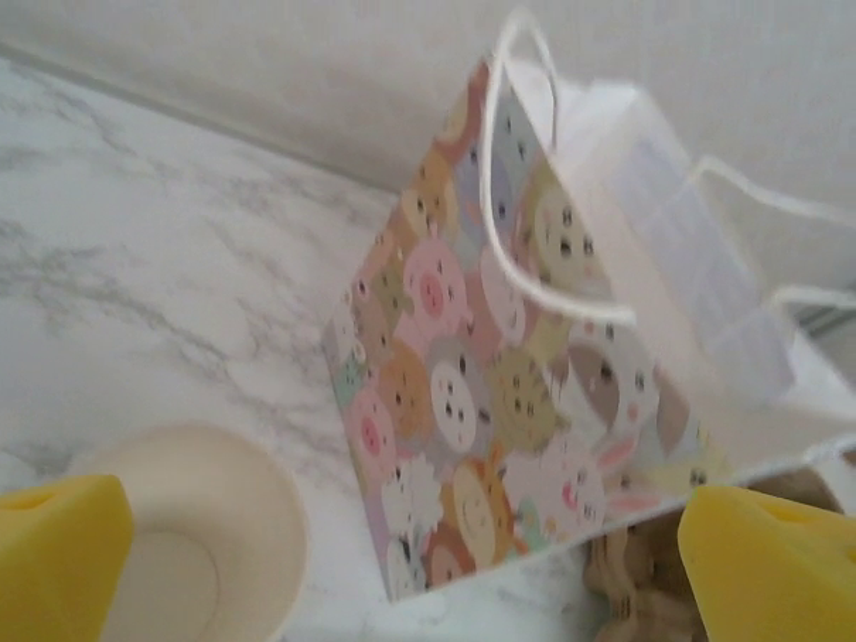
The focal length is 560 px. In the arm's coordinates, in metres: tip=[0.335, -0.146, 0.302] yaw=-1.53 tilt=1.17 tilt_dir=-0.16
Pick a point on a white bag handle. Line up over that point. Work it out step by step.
White bag handle: at (552, 300)
Going straight down, the gripper lands at: (227, 623)
Error right in the picture ≈ 0.061 m
Error up in the picture ≈ 0.084 m
Picture right, in the arm's axes = (cos(yaw), sin(yaw)) = (cos(-1.53), sin(-1.53)) = (0.041, -0.999)
Picture up, in the arm's axes = (-sin(yaw), cos(yaw)) = (0.999, 0.041)
Move = error right × picture right + error up × picture up = 0.061 × (0.041, -0.999) + 0.084 × (0.999, 0.041) = (0.086, -0.057) m
Goal = tip + move = (0.335, -0.146) + (0.086, -0.057) = (0.421, -0.203) m
Length of the move = √(0.086² + (-0.057)²) = 0.103 m
Already lined up (within 0.02 m)? 0.103 ≥ 0.02, so no
